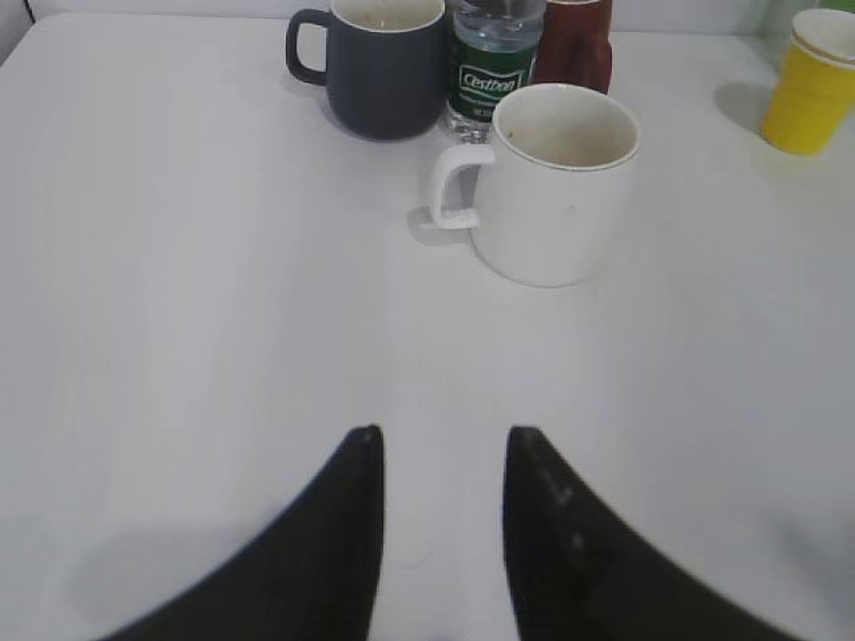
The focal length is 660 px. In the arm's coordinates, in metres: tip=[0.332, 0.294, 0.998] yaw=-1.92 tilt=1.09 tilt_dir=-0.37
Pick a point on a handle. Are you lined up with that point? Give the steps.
Handle: at (303, 76)
Going straight down, the gripper lands: below the picture
Gap right in the picture ≈ -0.091 m
Gap up in the picture ≈ 0.396 m
Picture right, in the arm's axes = (cos(yaw), sin(yaw)) = (cos(-1.92), sin(-1.92)) = (-0.342, -0.940)
Picture up, in the arm's axes = (-sin(yaw), cos(yaw)) = (0.940, -0.342)
Move = gap right · picture right + gap up · picture up = -0.091 · (-0.342, -0.940) + 0.396 · (0.940, -0.342) = (0.403, -0.050) m
New position = tip + move = (0.332, 0.294) + (0.403, -0.050) = (0.735, 0.244) m
Distance to move = √(0.403² + (-0.050)²) = 0.406 m
Lined up (within 0.02 m)? 0.406 ≥ 0.02, so no
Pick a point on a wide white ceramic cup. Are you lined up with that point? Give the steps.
Wide white ceramic cup: at (544, 127)
Going straight down, the gripper lands: below the picture
Gap right in the picture ≈ 0.072 m
Gap up in the picture ≈ 0.289 m
Picture right, in the arm's axes = (cos(yaw), sin(yaw)) = (cos(-1.92), sin(-1.92)) = (-0.342, -0.940)
Picture up, in the arm's axes = (-sin(yaw), cos(yaw)) = (0.940, -0.342)
Move = gap right · picture right + gap up · picture up = 0.072 · (-0.342, -0.940) + 0.289 · (0.940, -0.342) = (0.247, -0.167) m
New position = tip + move = (0.332, 0.294) + (0.247, -0.167) = (0.579, 0.127) m
Distance to move = √(0.247² + (-0.167)²) = 0.298 m
Lined up (within 0.02 m)? 0.298 ≥ 0.02, so no
